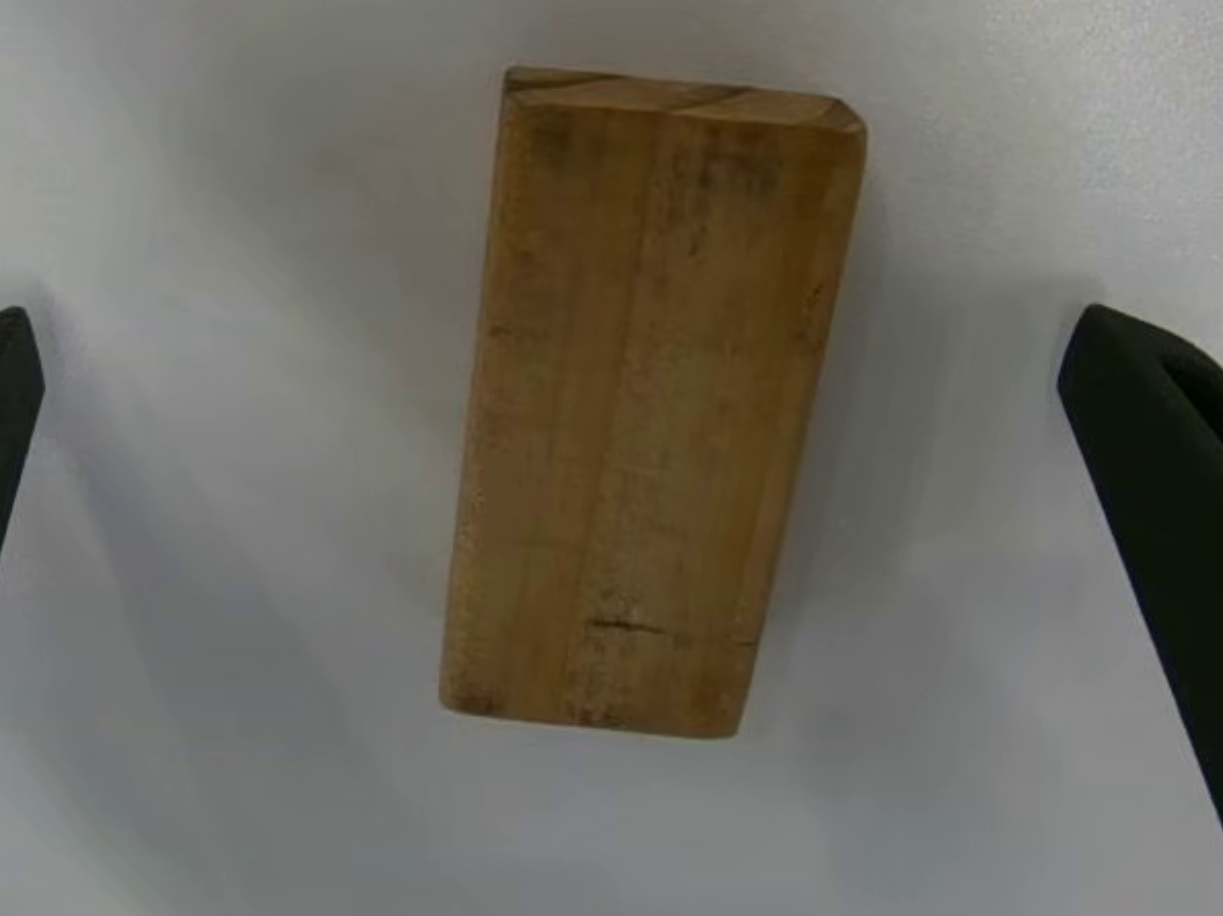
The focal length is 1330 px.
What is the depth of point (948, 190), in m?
0.122
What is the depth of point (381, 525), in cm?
13.6
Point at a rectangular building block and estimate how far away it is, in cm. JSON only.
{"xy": [651, 404], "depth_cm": 11.3}
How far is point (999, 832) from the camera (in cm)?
14.8
